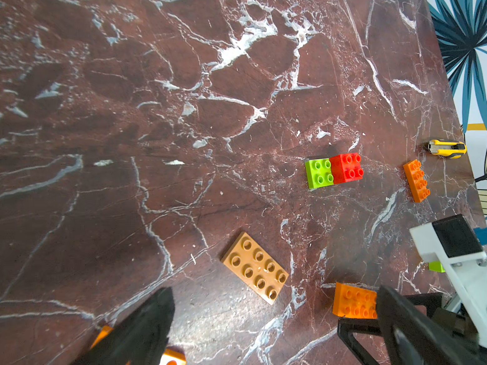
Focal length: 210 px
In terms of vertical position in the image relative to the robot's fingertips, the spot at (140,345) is further down.
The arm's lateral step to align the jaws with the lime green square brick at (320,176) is 54 mm to the right.
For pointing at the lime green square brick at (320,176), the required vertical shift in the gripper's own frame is down.
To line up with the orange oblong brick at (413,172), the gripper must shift right.
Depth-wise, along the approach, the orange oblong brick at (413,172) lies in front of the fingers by 261 mm.
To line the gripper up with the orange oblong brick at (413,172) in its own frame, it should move 239 mm to the right and 68 mm down.
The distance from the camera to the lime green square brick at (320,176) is 247 mm.
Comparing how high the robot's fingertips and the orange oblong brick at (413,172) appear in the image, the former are lower.
